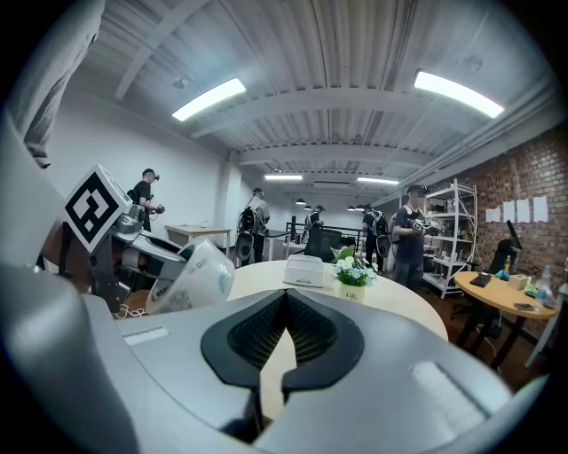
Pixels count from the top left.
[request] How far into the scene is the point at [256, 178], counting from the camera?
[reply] 15.3 feet
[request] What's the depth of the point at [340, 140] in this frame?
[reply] 8.7 feet
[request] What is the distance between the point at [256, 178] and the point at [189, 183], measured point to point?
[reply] 8.1 feet
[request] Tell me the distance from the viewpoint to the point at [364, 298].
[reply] 1.6 feet
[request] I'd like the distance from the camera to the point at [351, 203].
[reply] 16.1 feet
